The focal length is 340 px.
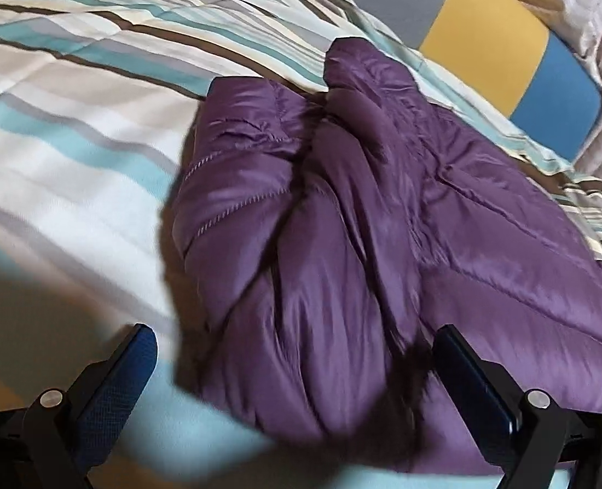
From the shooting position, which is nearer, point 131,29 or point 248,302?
point 248,302

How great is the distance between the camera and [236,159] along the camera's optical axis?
0.136 metres

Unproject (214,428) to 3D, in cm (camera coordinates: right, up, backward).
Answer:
(-3.0, -6.5, -10.4)

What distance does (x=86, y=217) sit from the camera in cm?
12.4

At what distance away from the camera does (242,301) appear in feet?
0.337

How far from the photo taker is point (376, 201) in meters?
0.122

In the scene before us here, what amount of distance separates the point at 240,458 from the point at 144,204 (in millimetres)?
115

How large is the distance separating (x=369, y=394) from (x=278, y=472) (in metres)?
0.045

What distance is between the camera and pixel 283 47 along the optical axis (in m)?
0.326

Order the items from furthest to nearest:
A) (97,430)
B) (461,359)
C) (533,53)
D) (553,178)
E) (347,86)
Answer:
1. (553,178)
2. (533,53)
3. (347,86)
4. (461,359)
5. (97,430)

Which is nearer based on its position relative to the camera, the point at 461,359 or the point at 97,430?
the point at 97,430

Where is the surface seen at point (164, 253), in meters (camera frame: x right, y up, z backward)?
(-0.058, -0.004, -0.136)

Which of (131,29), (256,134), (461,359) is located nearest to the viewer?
(461,359)

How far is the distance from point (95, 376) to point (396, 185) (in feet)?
0.414

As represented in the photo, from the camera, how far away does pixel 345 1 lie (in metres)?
0.718

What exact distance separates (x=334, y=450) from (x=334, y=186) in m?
0.094

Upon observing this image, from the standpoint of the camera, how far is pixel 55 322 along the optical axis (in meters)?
0.097

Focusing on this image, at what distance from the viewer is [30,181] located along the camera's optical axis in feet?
0.394

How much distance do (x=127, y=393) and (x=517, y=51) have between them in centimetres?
119.7

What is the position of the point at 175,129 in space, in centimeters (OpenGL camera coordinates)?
(-7.4, 6.7, -18.1)

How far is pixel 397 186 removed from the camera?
13.3 cm

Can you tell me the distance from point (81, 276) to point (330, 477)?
0.404ft
